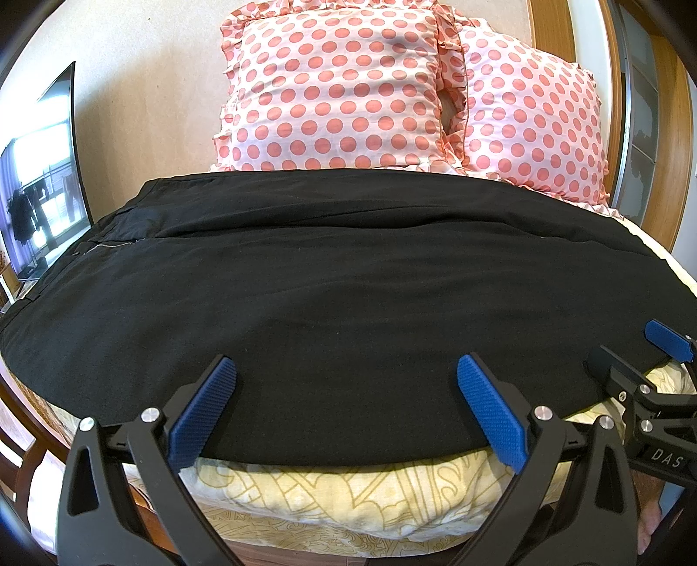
Q: Relative to the camera, is point (521, 376) farther off than point (550, 273)? Reply YES or NO.
A: NO
Q: Hey, which is nearer the camera, point (157, 143) or point (486, 379)?
A: point (486, 379)
Q: Given point (228, 491) and point (473, 380), return the one farther from the camera.
A: point (473, 380)
